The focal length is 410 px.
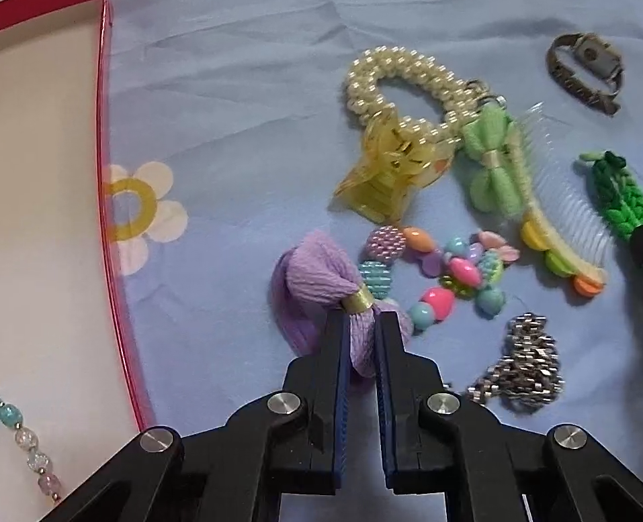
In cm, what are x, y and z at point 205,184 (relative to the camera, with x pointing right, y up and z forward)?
(-4.3, 2.8, 14.9)

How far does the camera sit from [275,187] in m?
0.153

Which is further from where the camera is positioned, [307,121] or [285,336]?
[307,121]

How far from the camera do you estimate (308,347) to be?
134mm

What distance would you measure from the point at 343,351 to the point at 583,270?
0.381 feet

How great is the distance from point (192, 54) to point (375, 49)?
8.6cm

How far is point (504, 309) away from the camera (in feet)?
0.491

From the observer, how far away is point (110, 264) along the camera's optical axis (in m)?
0.130

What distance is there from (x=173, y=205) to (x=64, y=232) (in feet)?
0.146

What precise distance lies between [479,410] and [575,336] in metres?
0.104

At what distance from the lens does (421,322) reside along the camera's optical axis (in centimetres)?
14.0

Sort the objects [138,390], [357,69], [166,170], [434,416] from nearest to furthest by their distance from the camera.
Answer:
1. [434,416]
2. [138,390]
3. [166,170]
4. [357,69]

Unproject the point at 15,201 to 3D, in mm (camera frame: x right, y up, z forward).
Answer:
(-124, 20, 133)

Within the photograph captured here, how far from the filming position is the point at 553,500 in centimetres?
5.6

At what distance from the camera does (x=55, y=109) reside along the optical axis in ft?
0.484

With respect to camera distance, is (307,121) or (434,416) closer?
(434,416)

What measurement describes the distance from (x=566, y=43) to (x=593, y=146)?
3.50 inches

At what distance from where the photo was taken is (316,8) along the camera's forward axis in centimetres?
18.7

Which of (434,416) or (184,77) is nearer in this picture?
(434,416)

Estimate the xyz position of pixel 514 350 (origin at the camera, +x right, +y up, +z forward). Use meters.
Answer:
(0.071, -0.035, 0.141)

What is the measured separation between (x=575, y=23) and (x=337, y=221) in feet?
0.845

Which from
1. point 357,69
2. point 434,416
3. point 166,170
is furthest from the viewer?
point 357,69

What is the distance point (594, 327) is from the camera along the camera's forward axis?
5.97 inches
